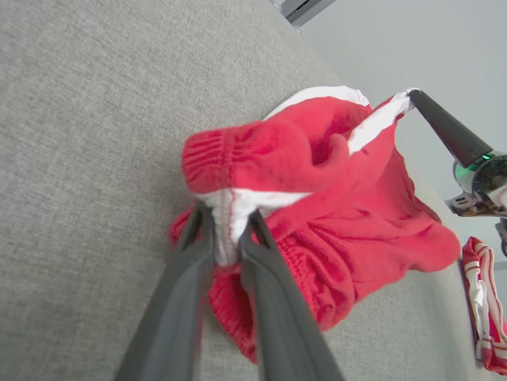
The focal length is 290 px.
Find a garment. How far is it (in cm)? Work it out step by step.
Pixel: (491, 331)
Edge pixels: (470, 309), (501, 304)
Span in pixels = sqrt((501 - 470)**2 + (309 - 304)**2) = 31 px
Physical span ~ 4.4 cm
Depth = focal length * physical span / span in pixels = 290 * 4.4 / 31 = 41.2 cm
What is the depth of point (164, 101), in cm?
13.9
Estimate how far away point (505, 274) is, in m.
1.03
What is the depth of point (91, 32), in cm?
12.4
